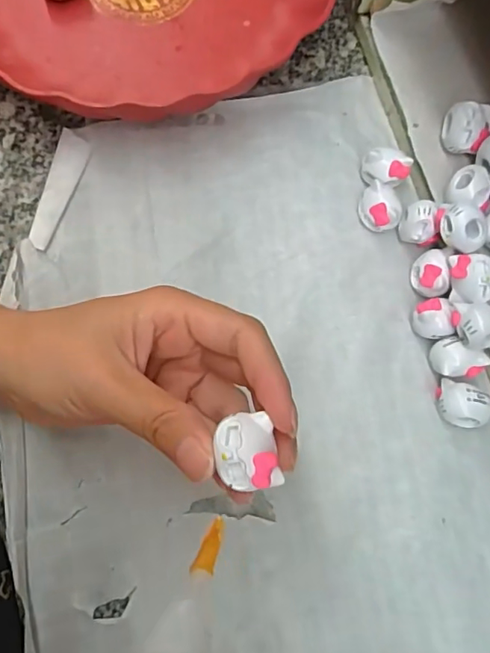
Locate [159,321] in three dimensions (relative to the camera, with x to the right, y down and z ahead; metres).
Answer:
(-0.031, -0.002, 0.190)

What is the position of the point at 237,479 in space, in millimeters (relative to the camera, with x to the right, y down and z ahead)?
(-2, 50, 170)

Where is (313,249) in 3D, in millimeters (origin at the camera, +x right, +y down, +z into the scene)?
(37, -41, 281)

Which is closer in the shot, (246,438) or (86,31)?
(246,438)

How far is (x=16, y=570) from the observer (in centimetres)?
23.8

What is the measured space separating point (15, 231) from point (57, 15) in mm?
142

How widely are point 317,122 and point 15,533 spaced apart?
0.267m

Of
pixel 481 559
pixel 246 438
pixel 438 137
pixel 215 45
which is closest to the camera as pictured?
pixel 246 438

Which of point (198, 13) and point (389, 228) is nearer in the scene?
point (389, 228)

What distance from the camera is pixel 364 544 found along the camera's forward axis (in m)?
0.251

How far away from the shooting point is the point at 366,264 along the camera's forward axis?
0.282m

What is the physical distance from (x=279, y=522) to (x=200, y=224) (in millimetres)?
159

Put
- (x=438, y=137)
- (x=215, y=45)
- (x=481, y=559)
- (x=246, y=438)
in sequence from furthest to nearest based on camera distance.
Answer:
(x=215, y=45), (x=438, y=137), (x=481, y=559), (x=246, y=438)

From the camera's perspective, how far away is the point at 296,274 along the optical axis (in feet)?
0.912

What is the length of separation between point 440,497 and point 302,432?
7.5 centimetres

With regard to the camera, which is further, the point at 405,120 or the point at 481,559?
the point at 405,120

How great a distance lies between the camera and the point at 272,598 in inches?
9.66

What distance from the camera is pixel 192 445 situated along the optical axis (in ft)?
0.566

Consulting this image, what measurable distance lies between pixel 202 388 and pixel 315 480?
8.4 centimetres

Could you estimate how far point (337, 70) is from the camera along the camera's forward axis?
1.017 ft

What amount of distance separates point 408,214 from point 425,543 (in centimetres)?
16.4

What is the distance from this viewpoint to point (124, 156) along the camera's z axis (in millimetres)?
292

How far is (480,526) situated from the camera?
25.5cm
